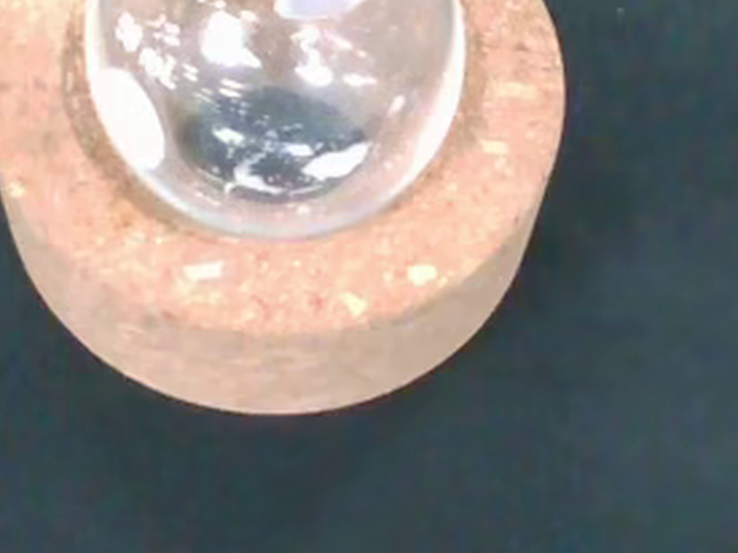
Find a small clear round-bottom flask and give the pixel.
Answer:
(275, 63)

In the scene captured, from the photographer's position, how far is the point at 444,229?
0.213 metres

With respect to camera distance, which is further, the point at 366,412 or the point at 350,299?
the point at 366,412

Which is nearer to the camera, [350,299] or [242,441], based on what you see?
[350,299]

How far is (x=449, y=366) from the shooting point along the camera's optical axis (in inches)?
9.30

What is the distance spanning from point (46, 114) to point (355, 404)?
0.058m

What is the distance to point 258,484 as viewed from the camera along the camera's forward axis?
0.741 feet

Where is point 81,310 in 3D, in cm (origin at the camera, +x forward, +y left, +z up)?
(22.0, 3.8, -0.5)

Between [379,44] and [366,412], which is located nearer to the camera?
[379,44]

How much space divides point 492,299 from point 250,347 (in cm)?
4.0

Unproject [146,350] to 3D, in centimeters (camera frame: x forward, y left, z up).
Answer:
(21.8, 3.0, -1.0)

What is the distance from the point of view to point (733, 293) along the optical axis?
245mm

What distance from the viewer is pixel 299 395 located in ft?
0.736

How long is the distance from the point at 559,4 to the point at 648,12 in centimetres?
1.4

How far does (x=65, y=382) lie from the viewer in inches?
9.07

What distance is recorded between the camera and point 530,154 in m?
0.219

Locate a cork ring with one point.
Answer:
[258,291]

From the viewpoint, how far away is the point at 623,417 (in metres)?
0.235

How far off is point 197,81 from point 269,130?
0.035ft
